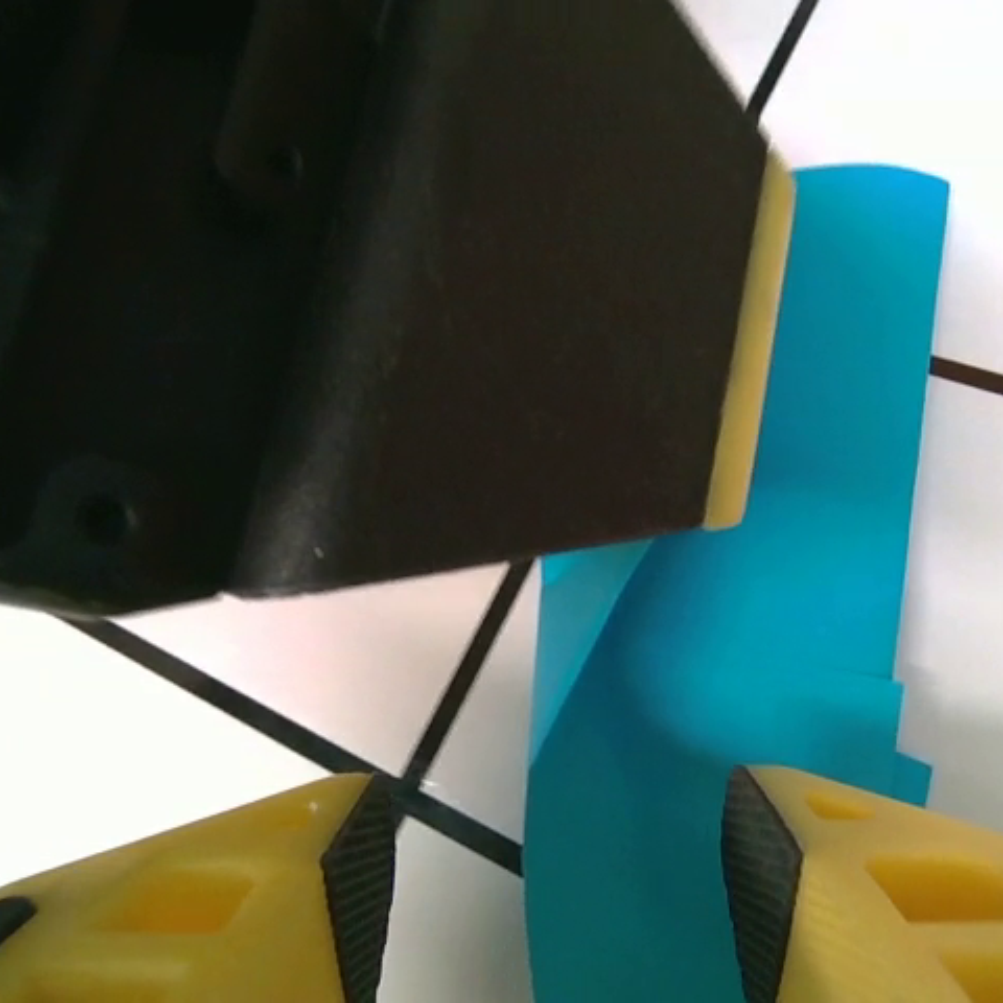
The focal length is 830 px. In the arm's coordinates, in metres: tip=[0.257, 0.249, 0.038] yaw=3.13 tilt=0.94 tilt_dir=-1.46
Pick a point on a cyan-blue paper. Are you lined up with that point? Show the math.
Cyan-blue paper: pixel (701, 652)
Where the gripper would land, going straight down: (590, 835)
Offset right in the picture: about 0.018 m
Offset up in the picture: about 0.025 m
Picture right, in the arm's axes = (cos(yaw), sin(yaw)) = (cos(3.13), sin(3.13)) = (-1.000, 0.012)
Picture up, in the arm's axes = (-sin(yaw), cos(yaw)) = (-0.012, -1.000)
Move = offset right * picture right + offset up * picture up = 0.018 * (-1.000, 0.012) + 0.025 * (-0.012, -1.000) = (-0.018, -0.025) m
Goal = tip + move = (0.257, 0.249) + (-0.018, -0.025) = (0.239, 0.224) m
Distance to move = sqrt((-0.018)^2 + (-0.025)^2) = 0.031 m
Lined up (within 0.02 m)? 0.031 >= 0.02, so no
